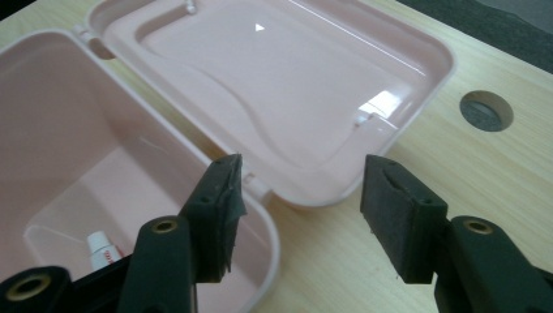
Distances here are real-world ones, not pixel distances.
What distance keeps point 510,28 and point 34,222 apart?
5.151 feet

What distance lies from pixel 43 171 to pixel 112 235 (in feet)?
0.26

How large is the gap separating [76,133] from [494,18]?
1.52 metres

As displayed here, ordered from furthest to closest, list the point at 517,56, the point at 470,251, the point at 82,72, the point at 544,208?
the point at 517,56 → the point at 544,208 → the point at 82,72 → the point at 470,251

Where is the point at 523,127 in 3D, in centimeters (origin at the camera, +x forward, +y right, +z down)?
(27.4, 24.2, -3.0)

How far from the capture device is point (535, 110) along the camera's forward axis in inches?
11.07

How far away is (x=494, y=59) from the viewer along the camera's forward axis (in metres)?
0.31

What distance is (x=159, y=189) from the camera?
265mm

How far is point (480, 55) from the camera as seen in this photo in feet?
1.03

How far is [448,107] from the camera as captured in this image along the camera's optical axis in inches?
11.32

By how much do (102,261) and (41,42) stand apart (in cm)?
16.2

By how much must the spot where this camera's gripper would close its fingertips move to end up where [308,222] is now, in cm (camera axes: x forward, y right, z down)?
(13.4, 2.0, 4.8)

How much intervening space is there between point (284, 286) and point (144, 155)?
0.18 m

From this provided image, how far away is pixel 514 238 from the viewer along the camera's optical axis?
0.23 m

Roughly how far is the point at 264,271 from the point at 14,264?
0.21m

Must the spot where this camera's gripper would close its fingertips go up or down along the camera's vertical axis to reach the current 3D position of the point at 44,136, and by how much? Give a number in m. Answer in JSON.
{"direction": "up", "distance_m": 0.025}

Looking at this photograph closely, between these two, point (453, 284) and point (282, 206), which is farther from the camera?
point (282, 206)

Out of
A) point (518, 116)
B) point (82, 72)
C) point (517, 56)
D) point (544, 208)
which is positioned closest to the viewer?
point (82, 72)

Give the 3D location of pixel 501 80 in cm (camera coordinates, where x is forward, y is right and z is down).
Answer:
(29.9, 24.1, -8.2)

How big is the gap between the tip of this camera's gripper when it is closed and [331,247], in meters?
0.15

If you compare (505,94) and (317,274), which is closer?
(317,274)

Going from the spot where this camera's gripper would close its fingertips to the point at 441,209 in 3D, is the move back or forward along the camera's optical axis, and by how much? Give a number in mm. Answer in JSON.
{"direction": "back", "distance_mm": 44}

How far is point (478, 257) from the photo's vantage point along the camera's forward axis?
0.187ft

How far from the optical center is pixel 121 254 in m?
0.24

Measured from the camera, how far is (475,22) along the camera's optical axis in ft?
3.79

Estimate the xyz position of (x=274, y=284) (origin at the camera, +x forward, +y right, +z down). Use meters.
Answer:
(0.226, -0.001, 0.102)

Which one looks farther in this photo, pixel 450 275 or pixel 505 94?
pixel 505 94
